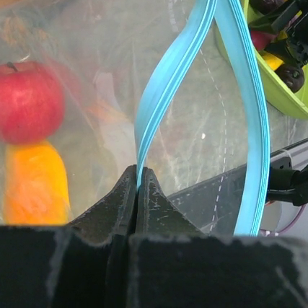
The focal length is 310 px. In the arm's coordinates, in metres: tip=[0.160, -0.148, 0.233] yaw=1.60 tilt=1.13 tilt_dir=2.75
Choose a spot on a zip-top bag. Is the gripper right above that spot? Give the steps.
Zip-top bag: at (103, 48)
Where the gripper would land: (15, 166)
Offset right in the image ~ 0.108 m
Offset up in the image ~ 0.149 m
Image right, in the arm's axes = (cos(yaw), sin(yaw)) = (cos(1.60), sin(1.60)) = (-0.029, 1.000)
Image up, in the arm's axes = (-sin(yaw), cos(yaw)) = (-1.000, -0.029)
Move = offset right * image right + offset up * image up = 0.108 * (-0.029, 1.000) + 0.149 * (-1.000, -0.029) = (-0.152, 0.104) m
New position = tip + move = (0.160, -0.148) + (-0.152, 0.104) = (0.008, -0.044) m
Length of the move = sqrt((-0.152)**2 + 0.104**2) = 0.184 m
Lined up (within 0.02 m)? 0.184 >= 0.02, so no
